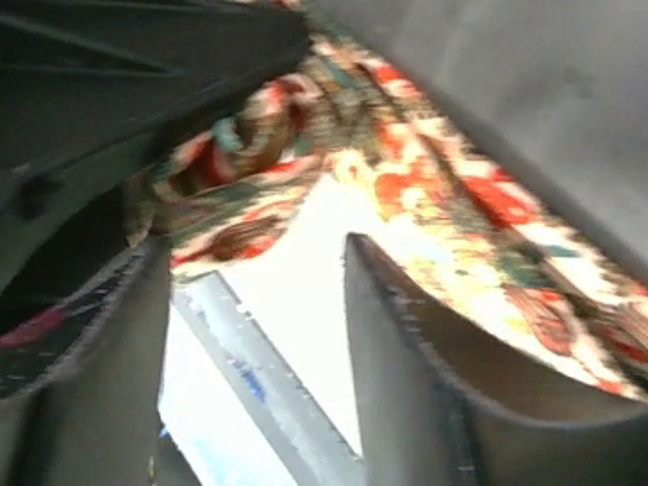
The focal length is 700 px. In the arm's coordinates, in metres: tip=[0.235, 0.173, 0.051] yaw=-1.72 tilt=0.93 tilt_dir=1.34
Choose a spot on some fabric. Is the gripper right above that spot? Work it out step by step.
Fabric: at (475, 238)
Where the gripper would land: (383, 174)
Gap right in the picture ~ 0.027 m
Gap up in the picture ~ 0.003 m
Picture right, in the arm's axes = (cos(yaw), sin(yaw)) = (cos(-1.72), sin(-1.72)) = (-0.149, -0.989)
Picture up, in the arm's axes = (-sin(yaw), cos(yaw)) = (0.989, -0.149)
Move = gap right * picture right + gap up * picture up = 0.027 * (-0.149, -0.989) + 0.003 * (0.989, -0.149) = (-0.001, -0.027) m
Target = tip + move = (0.235, 0.173) + (-0.001, -0.027) = (0.234, 0.146) m
Length of the move = sqrt((-0.001)**2 + (-0.027)**2) = 0.027 m
Lined up (within 0.02 m)? 0.027 >= 0.02, so no
